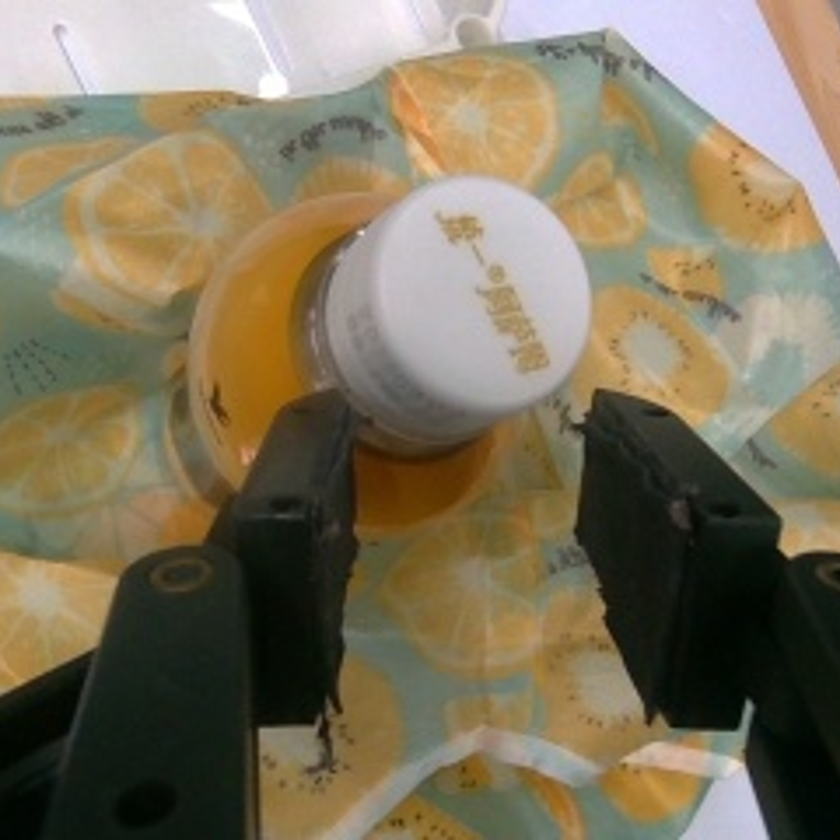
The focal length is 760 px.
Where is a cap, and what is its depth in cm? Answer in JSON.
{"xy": [460, 306], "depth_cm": 7.8}
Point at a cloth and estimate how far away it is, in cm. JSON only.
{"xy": [36, 456], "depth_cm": 21.1}
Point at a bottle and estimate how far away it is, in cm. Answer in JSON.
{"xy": [250, 330], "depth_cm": 11.6}
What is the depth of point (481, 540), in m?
0.191
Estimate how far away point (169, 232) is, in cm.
15.4
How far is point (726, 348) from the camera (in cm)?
21.7
